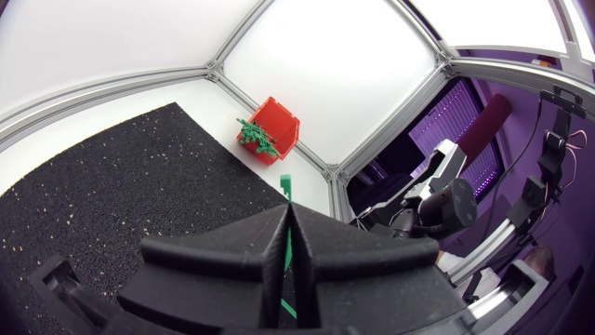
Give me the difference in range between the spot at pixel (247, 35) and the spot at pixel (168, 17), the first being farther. about 38.2 centimetres
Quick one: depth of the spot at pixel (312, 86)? about 81.1 centimetres
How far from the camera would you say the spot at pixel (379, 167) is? about 202.9 centimetres
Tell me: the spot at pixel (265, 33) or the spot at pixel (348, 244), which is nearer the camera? the spot at pixel (348, 244)
